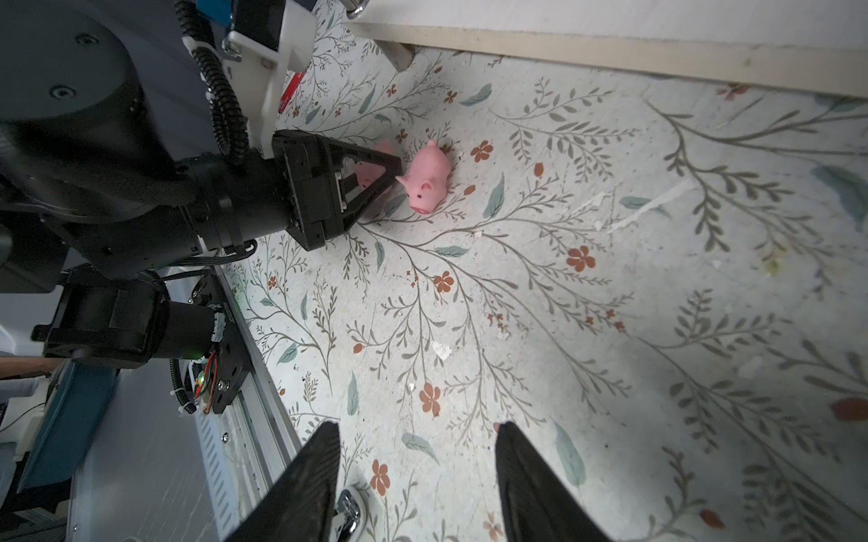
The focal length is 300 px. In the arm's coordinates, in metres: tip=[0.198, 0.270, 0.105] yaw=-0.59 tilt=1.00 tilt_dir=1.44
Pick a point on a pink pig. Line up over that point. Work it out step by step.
Pink pig: at (423, 181)
Going straight down, the gripper lands at: (515, 418)
Offset right in the picture ≈ -0.036 m
Offset up in the picture ≈ 0.144 m
Picture right, in the arm's axes = (cos(yaw), sin(yaw)) = (cos(-0.59), sin(-0.59)) = (0.831, -0.556)
Picture up, in the arm's axes = (-sin(yaw), cos(yaw)) = (0.556, 0.831)
Move = offset right × picture right + offset up × picture up = -0.036 × (0.831, -0.556) + 0.144 × (0.556, 0.831) = (0.050, 0.140) m
New position = tip + move = (0.198, 0.270) + (0.050, 0.140) = (0.248, 0.410) m
Distance to move = √(0.050² + 0.140²) = 0.149 m
Lined up before the move (within 0.02 m)? 0.149 ≥ 0.02, so no
